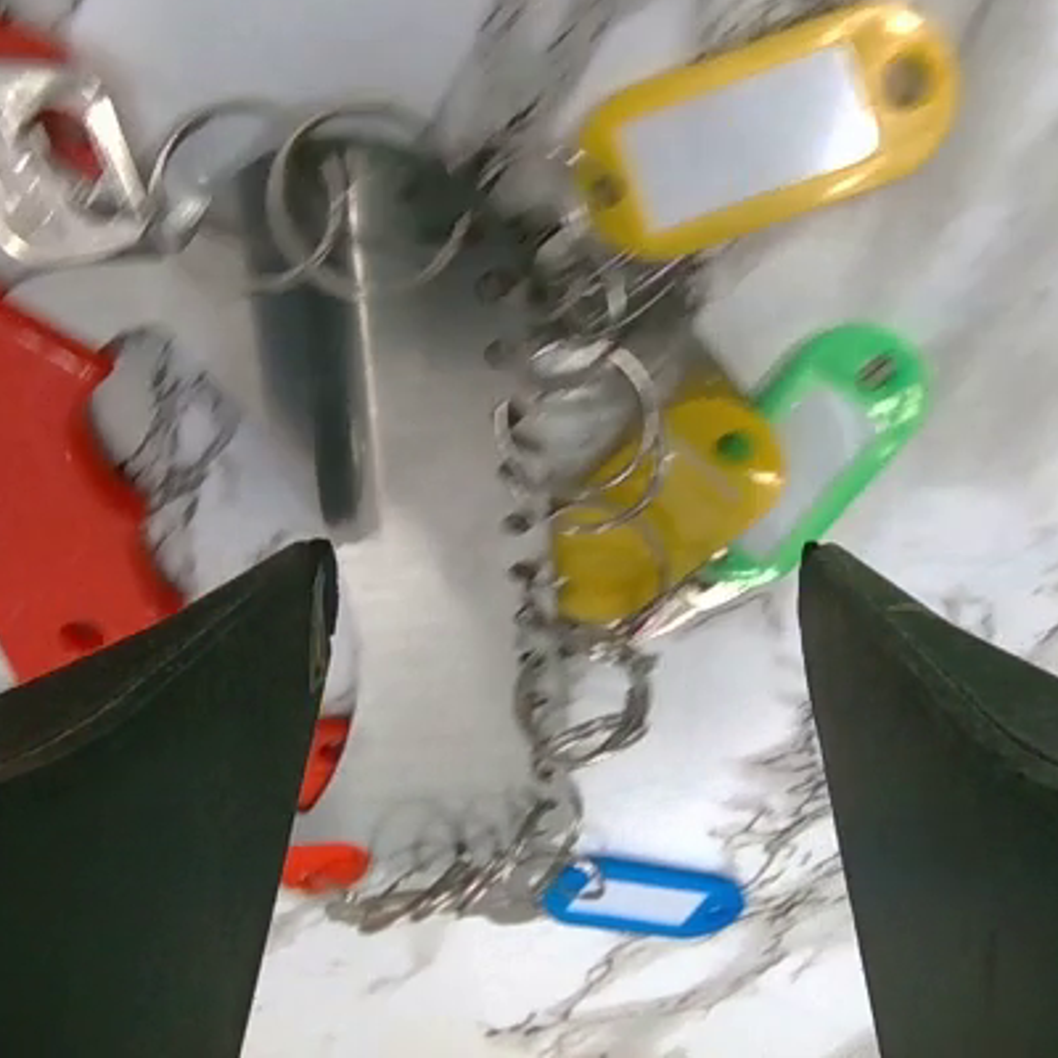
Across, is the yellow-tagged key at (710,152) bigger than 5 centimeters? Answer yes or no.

no

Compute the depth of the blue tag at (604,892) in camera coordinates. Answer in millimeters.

228 millimeters

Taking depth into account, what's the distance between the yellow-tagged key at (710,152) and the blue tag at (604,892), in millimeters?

169 millimeters

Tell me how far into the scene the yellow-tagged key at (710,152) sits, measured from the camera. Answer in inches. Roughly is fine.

5 inches

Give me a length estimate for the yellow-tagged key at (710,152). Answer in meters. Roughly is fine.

0.05 meters

